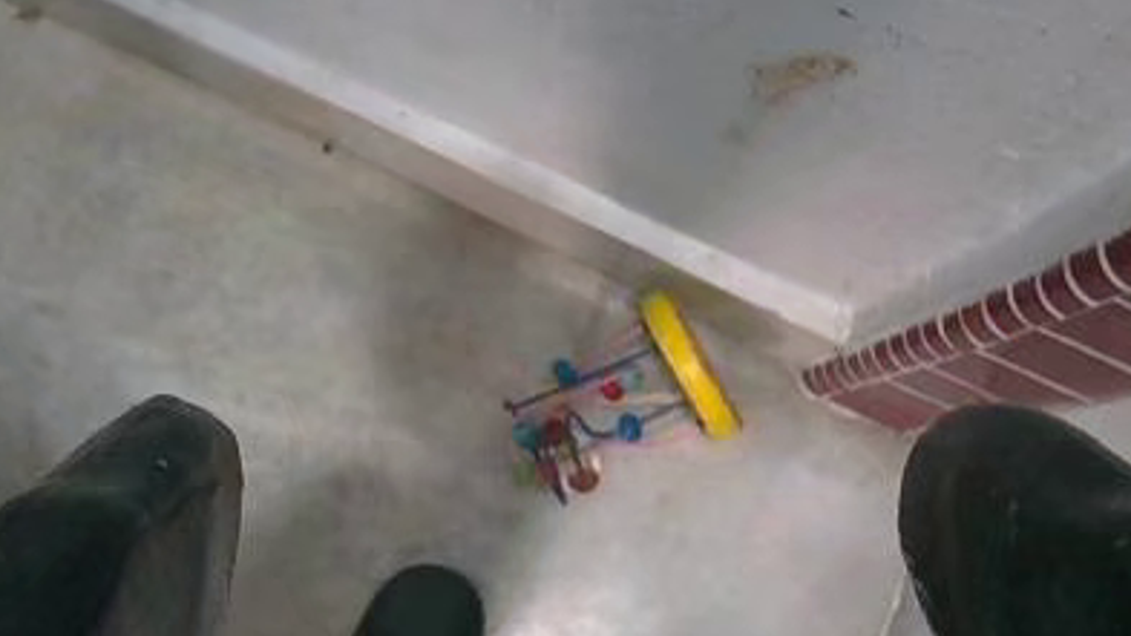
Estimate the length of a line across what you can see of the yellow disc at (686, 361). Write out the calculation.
True size ≈ 8.2 cm
Edges: (647, 293), (729, 436)
Size in pixels = √((729 − 647)² + (436 − 293)²) = 165 px
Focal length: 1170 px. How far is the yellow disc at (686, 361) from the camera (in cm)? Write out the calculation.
Distance from the camera = focal length × true size / size in pixels = 1170 × 8.2 / 165 = 58.1 cm
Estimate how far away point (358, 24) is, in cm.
49.2
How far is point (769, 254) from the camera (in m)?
0.531
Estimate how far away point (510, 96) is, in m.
0.490
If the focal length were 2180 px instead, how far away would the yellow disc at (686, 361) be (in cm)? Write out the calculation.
Distance from the camera = focal length × true size / size in pixels = 2180 × 8.2 / 165 = 108.3 cm
